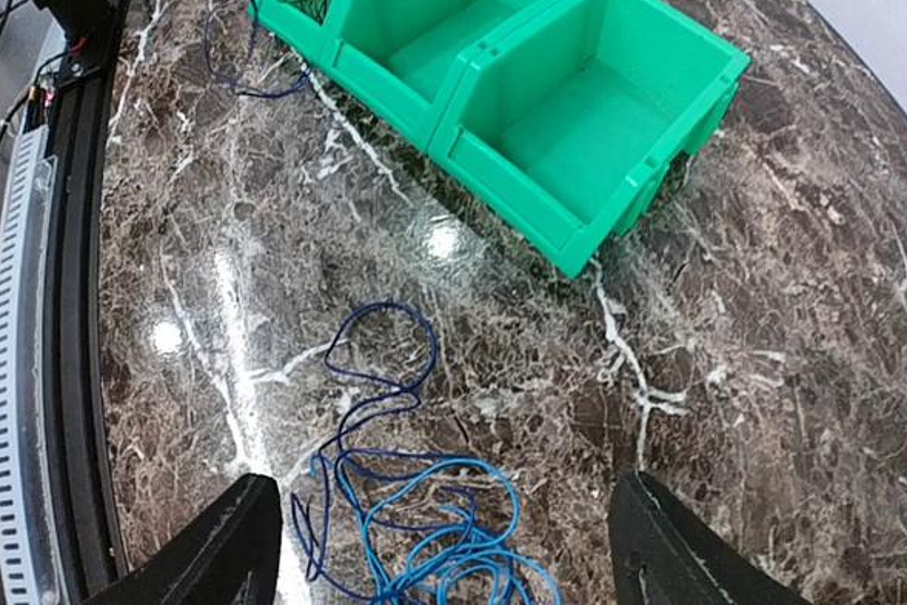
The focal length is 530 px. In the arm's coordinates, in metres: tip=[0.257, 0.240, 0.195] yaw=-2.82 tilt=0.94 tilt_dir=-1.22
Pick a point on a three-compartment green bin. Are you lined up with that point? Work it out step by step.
Three-compartment green bin: at (642, 114)
Spot straight below the gripper: (462, 502)
Error right in the image ≈ 0.138 m
Error up in the image ≈ 0.253 m
Image right, in the arm's axes = (cos(yaw), sin(yaw)) = (cos(-2.82), sin(-2.82)) = (-0.949, -0.316)
Image up, in the arm's axes = (-sin(yaw), cos(yaw)) = (0.316, -0.949)
Move = error right · image right + error up · image up = 0.138 · (-0.949, -0.316) + 0.253 · (0.316, -0.949) = (-0.051, -0.284) m
Target = tip + move = (0.257, 0.240) + (-0.051, -0.284) = (0.206, -0.044) m
Distance to move = √((-0.051)² + (-0.284)²) = 0.289 m
Lined up (within 0.02 m)? 0.289 ≥ 0.02, so no
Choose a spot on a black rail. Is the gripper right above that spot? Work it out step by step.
Black rail: at (65, 253)
Spot straight below the gripper: (462, 502)
Error right in the image ≈ -0.313 m
Error up in the image ≈ 0.158 m
Image right, in the arm's axes = (cos(yaw), sin(yaw)) = (cos(-2.82), sin(-2.82)) = (-0.949, -0.316)
Image up, in the arm's axes = (-sin(yaw), cos(yaw)) = (0.316, -0.949)
Move = error right · image right + error up · image up = -0.313 · (-0.949, -0.316) + 0.158 · (0.316, -0.949) = (0.347, -0.051) m
Target = tip + move = (0.257, 0.240) + (0.347, -0.051) = (0.604, 0.189) m
Distance to move = √(0.347² + (-0.051)²) = 0.351 m
Lined up (within 0.02 m)? 0.351 ≥ 0.02, so no
